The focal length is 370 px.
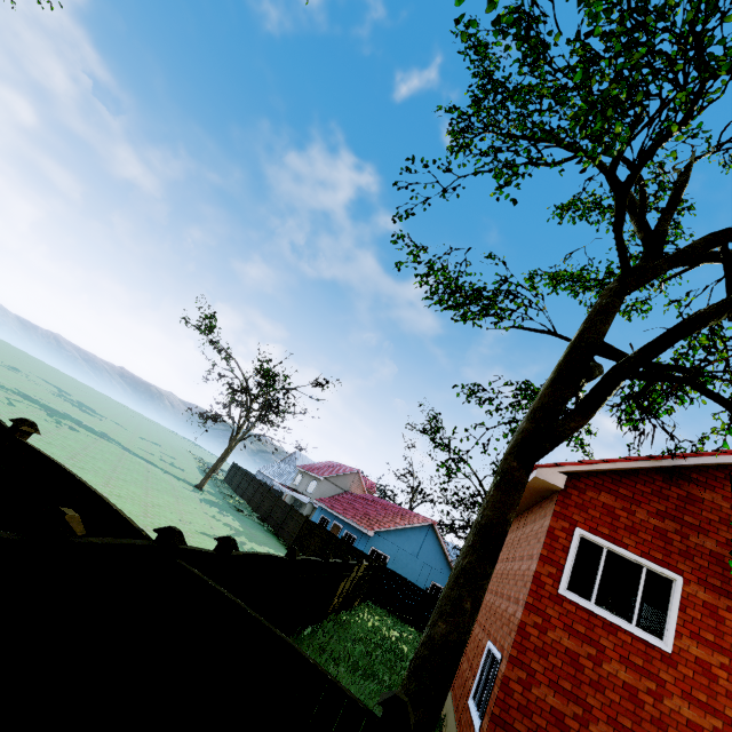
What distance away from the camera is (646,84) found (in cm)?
690

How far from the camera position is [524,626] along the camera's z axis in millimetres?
7375

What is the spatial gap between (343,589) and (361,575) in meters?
3.08

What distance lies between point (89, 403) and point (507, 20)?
200ft

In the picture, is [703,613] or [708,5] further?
[703,613]

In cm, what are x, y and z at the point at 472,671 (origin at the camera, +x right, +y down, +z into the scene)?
(285, 815, 975)

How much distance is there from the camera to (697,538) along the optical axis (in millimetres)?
7625

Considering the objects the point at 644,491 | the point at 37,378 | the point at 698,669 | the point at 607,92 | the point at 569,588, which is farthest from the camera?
the point at 37,378

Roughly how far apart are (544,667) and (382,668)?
7143 mm

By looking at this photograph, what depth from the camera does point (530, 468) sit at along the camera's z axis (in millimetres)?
6402

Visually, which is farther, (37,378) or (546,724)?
(37,378)

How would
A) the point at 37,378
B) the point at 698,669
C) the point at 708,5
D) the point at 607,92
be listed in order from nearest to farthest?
the point at 607,92, the point at 708,5, the point at 698,669, the point at 37,378

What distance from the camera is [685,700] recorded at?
21.4ft

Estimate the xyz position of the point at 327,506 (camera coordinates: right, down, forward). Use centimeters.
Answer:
(-356, 1300, 3397)

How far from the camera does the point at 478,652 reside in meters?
10.0

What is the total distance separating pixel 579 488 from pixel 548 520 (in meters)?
1.03

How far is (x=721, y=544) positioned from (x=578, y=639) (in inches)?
141

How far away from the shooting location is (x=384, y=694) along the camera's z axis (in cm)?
339

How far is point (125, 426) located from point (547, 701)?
5349 cm

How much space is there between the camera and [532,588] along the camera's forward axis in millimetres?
7652

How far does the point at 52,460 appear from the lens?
504cm

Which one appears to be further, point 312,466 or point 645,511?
point 312,466

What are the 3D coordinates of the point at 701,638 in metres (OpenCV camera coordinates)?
(6.31, 5.13, 6.88)
